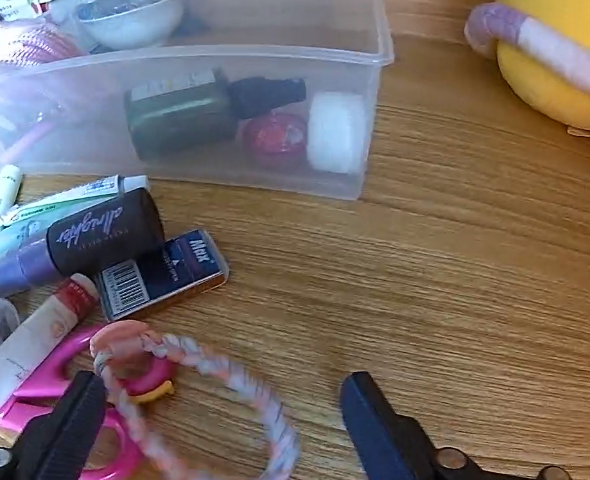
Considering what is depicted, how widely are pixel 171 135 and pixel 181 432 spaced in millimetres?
127

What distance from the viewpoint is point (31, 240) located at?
0.137 m

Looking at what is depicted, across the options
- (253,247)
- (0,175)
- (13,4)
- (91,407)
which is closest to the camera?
(91,407)

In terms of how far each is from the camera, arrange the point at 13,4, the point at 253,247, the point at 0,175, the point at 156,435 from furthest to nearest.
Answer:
1. the point at 13,4
2. the point at 0,175
3. the point at 253,247
4. the point at 156,435

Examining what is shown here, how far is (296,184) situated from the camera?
0.183 m

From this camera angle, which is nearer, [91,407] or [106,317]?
[91,407]

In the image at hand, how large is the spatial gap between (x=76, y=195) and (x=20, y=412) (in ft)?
0.361

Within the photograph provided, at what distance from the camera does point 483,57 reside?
324 millimetres

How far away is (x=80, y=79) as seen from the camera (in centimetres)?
14.8

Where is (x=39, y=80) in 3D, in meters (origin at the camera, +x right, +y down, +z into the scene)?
(-0.116, -0.080, 0.149)

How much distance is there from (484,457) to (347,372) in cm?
5.8

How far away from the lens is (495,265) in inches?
6.27

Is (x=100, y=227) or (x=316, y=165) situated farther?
(x=316, y=165)

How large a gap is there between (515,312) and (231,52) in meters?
0.148

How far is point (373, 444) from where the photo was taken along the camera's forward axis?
86 mm

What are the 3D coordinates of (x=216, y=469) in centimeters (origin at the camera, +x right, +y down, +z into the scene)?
(-2.2, 7.0, 10.5)

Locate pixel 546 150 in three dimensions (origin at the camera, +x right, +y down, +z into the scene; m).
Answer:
(0.171, -0.063, 0.223)

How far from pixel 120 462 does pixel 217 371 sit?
4.4 cm

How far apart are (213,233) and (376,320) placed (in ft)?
0.260

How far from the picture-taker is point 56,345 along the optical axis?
123 millimetres

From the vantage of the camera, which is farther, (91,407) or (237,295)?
(237,295)

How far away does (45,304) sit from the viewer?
0.126 m

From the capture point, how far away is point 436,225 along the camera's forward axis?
175mm
